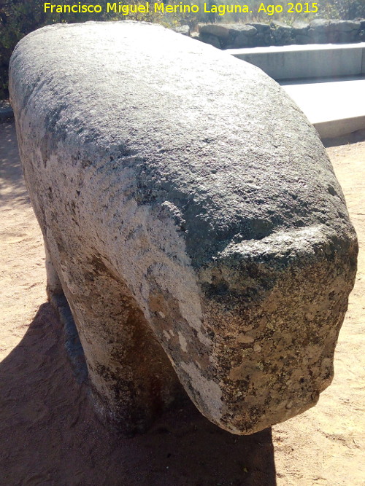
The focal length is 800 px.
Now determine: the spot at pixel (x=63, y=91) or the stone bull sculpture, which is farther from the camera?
The spot at pixel (x=63, y=91).

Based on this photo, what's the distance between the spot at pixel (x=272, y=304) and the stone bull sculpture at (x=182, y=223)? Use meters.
0.36 m.

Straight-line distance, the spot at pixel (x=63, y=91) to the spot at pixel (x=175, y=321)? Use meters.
1.16 m.

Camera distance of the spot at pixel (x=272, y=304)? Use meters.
2.31 m.

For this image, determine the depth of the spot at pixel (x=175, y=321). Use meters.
2.49 m.

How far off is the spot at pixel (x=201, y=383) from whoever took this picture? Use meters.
2.50 m.

